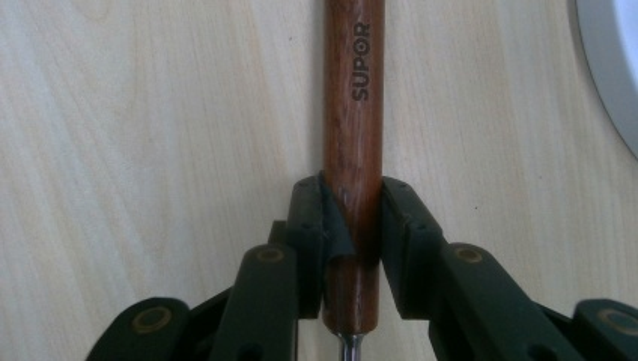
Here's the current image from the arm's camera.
Operator: distance from camera to the surface at (98, 250), in meters? No need to be exact.
Robot: 0.11 metres.
Operator: Please report the distance between the lens and the surface at (101, 118). Report lengths in meters. No need to be exact.
Robot: 0.10 metres.
Operator: Let me check the distance from the surface at (89, 148) to the surface at (45, 27). Report lengths in meters. No need to be exact.
Robot: 0.04 metres.
Operator: In this picture, how far from the camera is the surface at (413, 101), in meters? No need to be exact.
Robot: 0.11 metres.
